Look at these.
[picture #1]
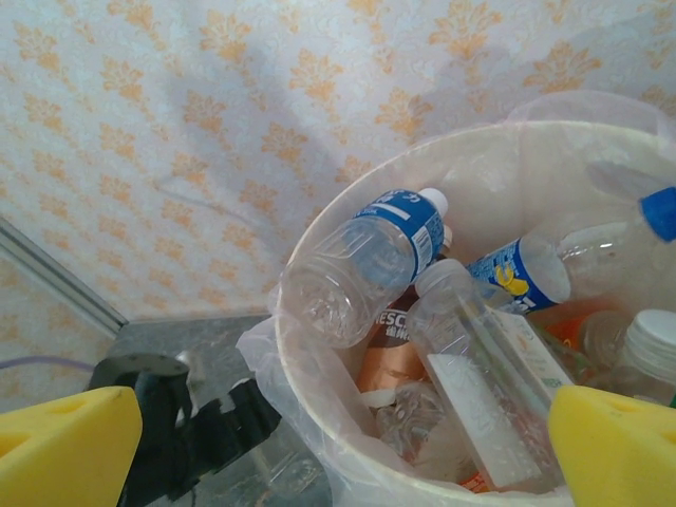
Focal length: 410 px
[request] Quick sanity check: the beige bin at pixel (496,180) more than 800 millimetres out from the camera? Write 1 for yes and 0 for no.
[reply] 0
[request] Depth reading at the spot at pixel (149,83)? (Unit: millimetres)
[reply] 451
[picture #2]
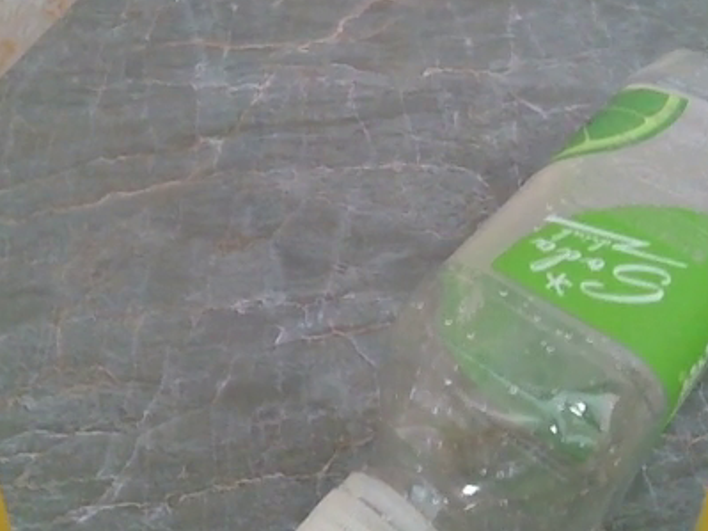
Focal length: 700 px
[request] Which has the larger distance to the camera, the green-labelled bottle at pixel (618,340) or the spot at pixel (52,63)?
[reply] spot at pixel (52,63)
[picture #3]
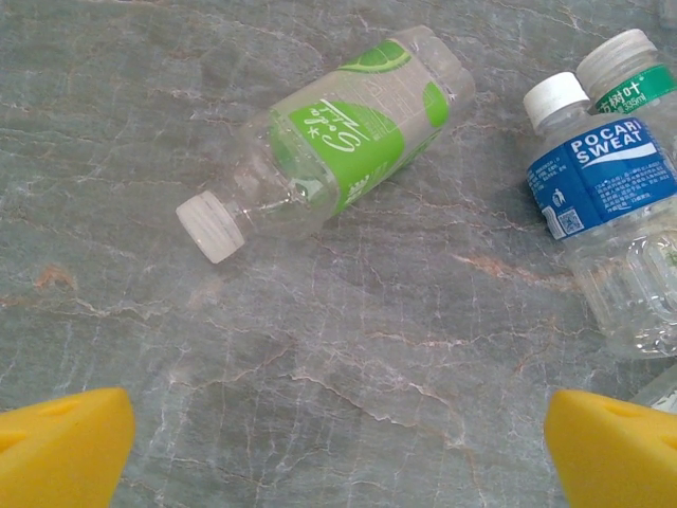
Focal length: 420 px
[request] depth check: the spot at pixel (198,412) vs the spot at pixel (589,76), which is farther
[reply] spot at pixel (589,76)
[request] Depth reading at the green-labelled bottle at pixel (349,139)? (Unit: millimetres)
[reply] 191
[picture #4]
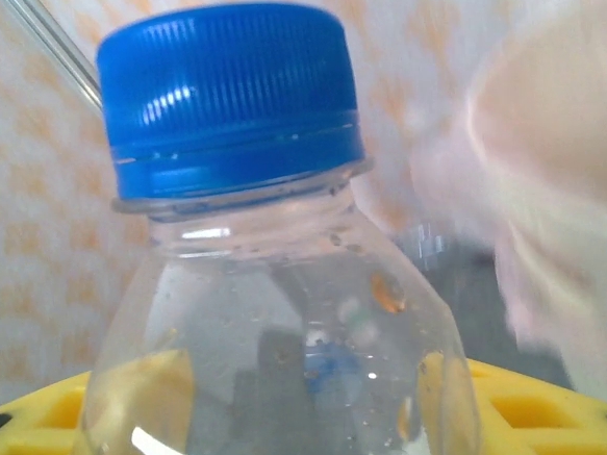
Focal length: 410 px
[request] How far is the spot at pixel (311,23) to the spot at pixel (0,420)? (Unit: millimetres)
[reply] 83
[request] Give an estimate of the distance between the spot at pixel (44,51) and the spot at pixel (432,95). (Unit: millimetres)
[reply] 630
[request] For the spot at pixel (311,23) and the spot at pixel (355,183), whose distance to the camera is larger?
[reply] spot at pixel (355,183)
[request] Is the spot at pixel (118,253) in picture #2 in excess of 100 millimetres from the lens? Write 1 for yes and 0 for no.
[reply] 1
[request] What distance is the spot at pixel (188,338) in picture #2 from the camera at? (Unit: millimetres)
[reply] 214
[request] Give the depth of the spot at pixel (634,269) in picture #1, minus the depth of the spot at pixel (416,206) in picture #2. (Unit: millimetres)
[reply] 39
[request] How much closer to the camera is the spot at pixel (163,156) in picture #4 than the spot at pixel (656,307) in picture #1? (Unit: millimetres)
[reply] 217
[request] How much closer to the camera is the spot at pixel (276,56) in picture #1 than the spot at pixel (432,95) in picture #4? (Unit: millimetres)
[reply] 66
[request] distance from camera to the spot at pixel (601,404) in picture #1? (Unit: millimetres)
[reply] 79
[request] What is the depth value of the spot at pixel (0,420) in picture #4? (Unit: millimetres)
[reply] 63
